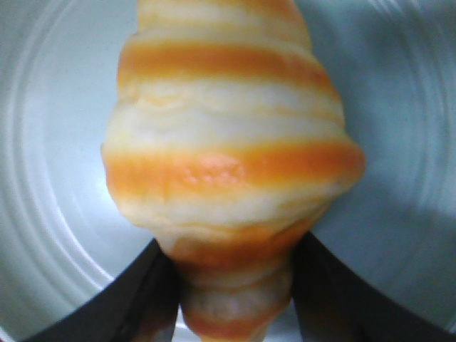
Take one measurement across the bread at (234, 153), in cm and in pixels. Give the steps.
Real size ≈ 6.5 cm
Edges: (118, 208), (341, 104)
Apparent size = √((341 − 118)² + (208 − 104)²) = 246 px
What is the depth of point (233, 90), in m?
0.079
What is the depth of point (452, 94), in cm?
12.0
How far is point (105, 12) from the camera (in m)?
0.134
